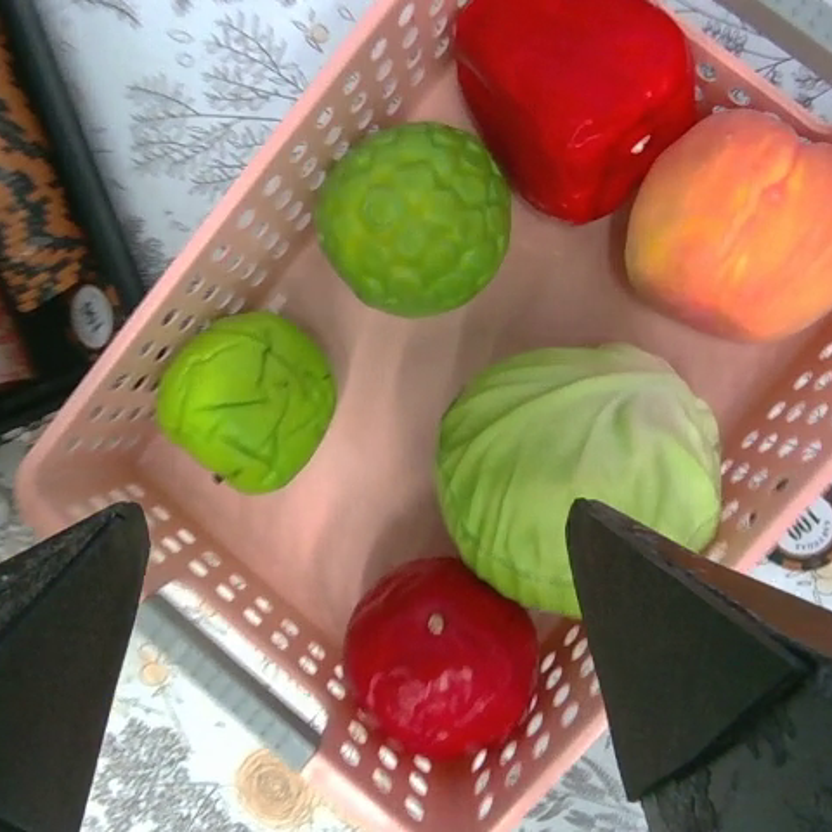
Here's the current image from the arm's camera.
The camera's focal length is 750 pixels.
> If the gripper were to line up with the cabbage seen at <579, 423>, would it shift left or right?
Right, no doubt.
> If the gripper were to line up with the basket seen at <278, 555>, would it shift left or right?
Left, no doubt.
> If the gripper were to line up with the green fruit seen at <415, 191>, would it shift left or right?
Right, no doubt.
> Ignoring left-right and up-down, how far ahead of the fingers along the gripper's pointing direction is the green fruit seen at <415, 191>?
14.3 cm from the fingertips.
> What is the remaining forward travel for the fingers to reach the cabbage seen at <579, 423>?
Approximately 7.0 cm.
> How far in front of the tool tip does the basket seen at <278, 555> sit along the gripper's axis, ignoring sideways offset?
9.0 cm from the fingertips.
